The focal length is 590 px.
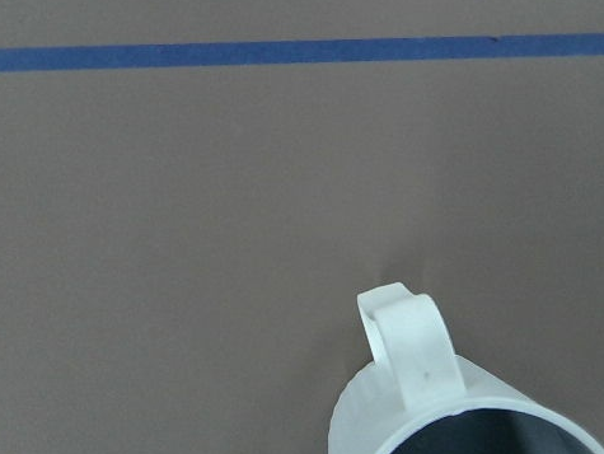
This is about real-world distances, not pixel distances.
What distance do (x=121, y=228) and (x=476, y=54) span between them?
6.67 inches

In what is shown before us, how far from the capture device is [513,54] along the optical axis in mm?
253

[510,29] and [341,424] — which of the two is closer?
[341,424]

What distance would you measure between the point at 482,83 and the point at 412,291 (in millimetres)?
96

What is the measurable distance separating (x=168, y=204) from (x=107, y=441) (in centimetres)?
10.1

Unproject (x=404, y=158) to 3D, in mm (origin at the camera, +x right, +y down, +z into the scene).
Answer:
(44, -30, 252)

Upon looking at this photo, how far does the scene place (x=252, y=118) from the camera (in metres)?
0.253

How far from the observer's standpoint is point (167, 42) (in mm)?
254

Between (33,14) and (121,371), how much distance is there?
15.5 cm

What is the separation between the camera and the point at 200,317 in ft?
0.823

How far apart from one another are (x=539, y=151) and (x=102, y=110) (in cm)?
18.8

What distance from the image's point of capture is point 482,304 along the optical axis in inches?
9.84

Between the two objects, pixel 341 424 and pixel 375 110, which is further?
pixel 375 110

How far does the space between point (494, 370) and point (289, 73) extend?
0.154m

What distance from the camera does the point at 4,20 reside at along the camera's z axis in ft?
0.833

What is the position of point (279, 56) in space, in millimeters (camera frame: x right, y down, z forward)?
(-10, -73, 253)

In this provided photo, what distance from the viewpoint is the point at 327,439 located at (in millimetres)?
249

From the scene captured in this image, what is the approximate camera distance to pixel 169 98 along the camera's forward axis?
253 millimetres

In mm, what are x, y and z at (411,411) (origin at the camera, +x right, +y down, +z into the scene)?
(31, 51, 165)

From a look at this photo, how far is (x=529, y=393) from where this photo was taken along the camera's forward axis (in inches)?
9.79

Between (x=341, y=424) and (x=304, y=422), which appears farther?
(x=304, y=422)
